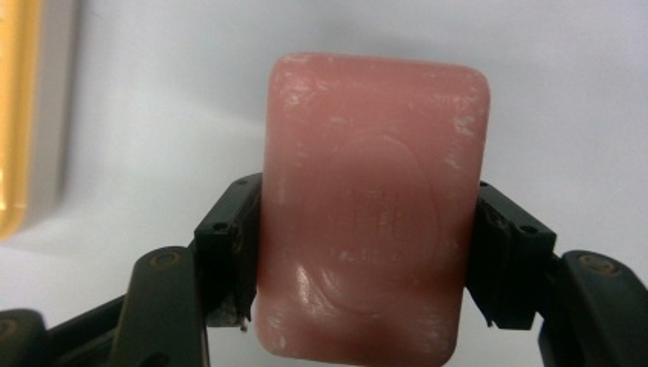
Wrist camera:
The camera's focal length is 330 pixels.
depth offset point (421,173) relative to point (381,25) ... -9.4 centimeters.
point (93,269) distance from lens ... 17.8 centimeters.
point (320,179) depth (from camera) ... 6.7 centimeters.
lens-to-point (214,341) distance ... 18.9 centimeters.
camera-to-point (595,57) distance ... 16.7 centimeters.
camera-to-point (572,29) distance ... 16.4 centimeters.
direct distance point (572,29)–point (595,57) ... 1.9 centimeters.
